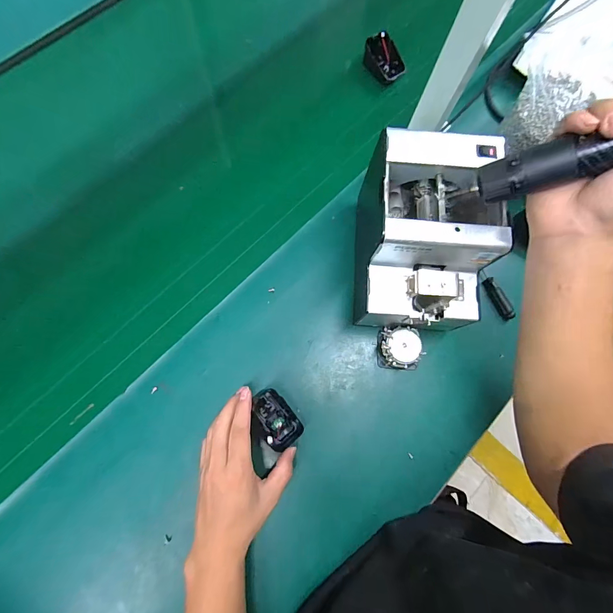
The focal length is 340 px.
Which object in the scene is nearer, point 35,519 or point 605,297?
point 605,297

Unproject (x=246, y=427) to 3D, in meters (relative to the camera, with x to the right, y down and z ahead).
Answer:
(-0.060, 0.122, 0.346)

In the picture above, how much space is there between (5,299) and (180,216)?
265 mm

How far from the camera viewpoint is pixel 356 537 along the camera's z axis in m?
0.385

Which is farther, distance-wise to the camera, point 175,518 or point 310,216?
point 310,216

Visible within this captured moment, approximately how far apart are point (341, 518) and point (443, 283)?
0.288 meters

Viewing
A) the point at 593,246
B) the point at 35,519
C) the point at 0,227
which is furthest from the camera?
the point at 0,227

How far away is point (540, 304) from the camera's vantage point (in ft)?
0.978

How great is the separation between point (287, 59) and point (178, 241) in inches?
13.53

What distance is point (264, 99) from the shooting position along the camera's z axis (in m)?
0.529

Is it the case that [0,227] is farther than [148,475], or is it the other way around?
[0,227]

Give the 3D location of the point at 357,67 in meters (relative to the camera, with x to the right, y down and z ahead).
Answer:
(0.082, -0.382, 0.548)

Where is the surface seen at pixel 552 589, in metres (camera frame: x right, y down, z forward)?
(0.142, 0.163, 0.198)

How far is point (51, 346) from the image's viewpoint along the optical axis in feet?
1.557

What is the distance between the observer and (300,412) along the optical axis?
1.358ft

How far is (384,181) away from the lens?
13.18 inches

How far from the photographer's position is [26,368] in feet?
1.501

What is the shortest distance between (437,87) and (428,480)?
47.2cm

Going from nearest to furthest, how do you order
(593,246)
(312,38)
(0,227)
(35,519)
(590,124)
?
(590,124)
(593,246)
(35,519)
(0,227)
(312,38)

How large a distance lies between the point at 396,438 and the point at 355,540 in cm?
11.9

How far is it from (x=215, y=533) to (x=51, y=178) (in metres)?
0.512

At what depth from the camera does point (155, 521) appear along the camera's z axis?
38.7cm

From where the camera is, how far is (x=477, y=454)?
1.185 meters
